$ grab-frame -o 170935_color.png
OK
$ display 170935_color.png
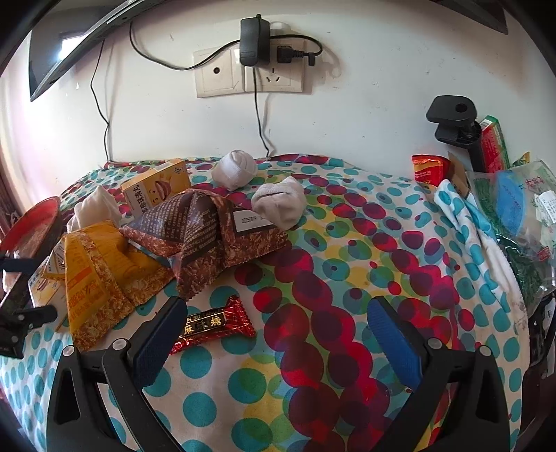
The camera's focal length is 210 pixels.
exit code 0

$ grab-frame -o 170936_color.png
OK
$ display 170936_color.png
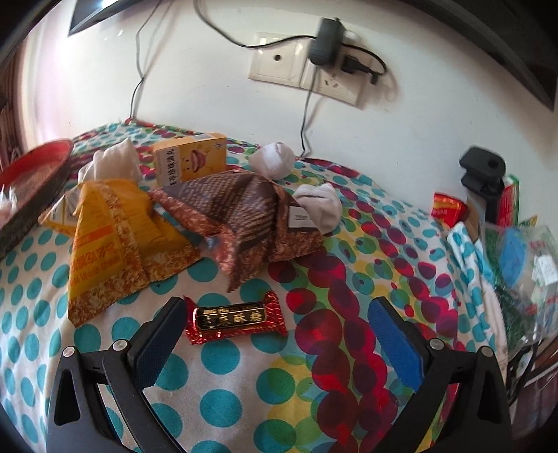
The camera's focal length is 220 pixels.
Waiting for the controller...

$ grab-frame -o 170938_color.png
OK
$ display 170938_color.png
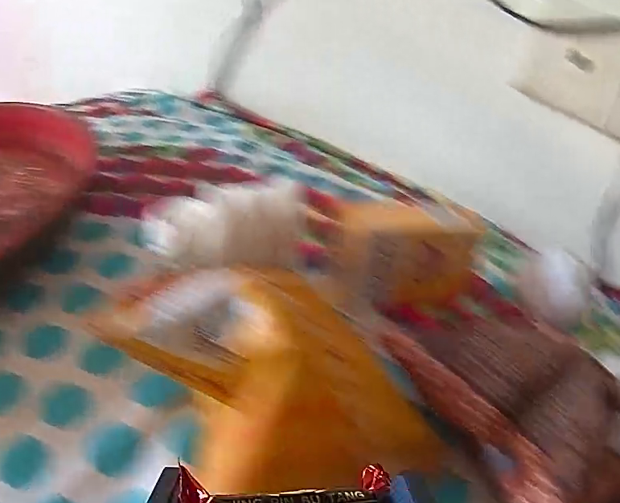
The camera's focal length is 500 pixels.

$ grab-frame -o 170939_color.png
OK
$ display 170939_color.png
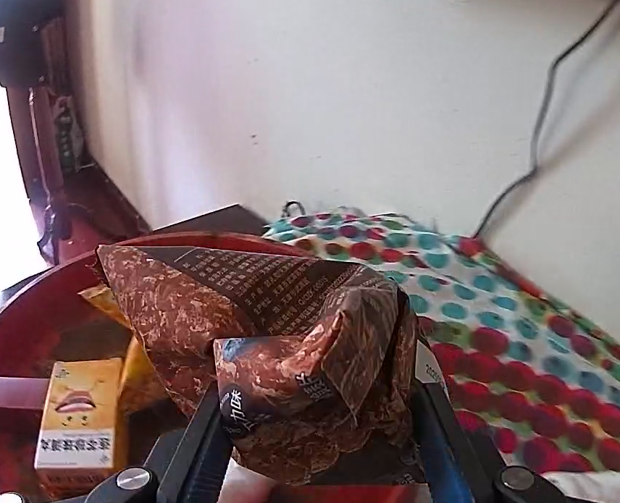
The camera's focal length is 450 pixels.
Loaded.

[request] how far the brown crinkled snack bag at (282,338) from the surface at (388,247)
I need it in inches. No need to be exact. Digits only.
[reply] 14
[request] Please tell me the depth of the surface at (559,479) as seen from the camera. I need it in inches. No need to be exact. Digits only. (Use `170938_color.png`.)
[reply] 5
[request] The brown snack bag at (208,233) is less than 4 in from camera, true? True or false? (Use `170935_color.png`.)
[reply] false
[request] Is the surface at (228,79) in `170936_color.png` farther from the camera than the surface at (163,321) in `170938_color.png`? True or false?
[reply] true
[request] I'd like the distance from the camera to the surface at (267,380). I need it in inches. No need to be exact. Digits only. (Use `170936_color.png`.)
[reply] 4
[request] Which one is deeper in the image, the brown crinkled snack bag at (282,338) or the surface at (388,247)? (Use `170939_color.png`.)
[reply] surface at (388,247)
